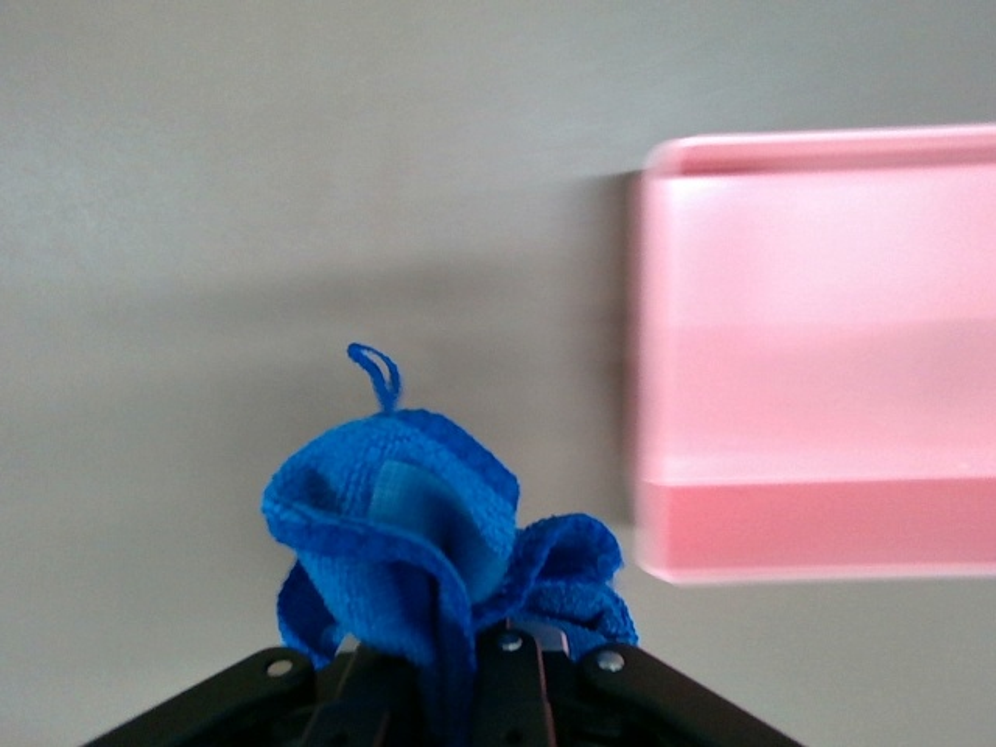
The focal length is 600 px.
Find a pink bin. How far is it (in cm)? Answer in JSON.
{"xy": [825, 358], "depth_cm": 39.9}
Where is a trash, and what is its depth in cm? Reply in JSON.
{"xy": [397, 528], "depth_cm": 11.2}
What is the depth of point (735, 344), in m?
0.398
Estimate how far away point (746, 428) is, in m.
0.417
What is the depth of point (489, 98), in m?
0.360
